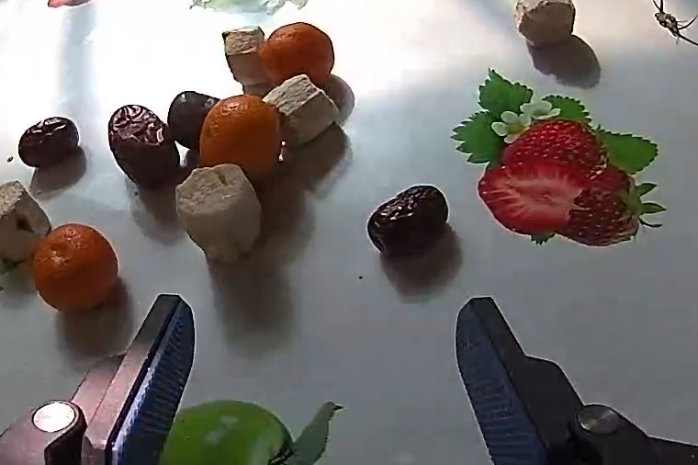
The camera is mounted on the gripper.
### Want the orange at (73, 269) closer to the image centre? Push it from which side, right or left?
left

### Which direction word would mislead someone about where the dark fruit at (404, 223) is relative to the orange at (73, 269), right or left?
left

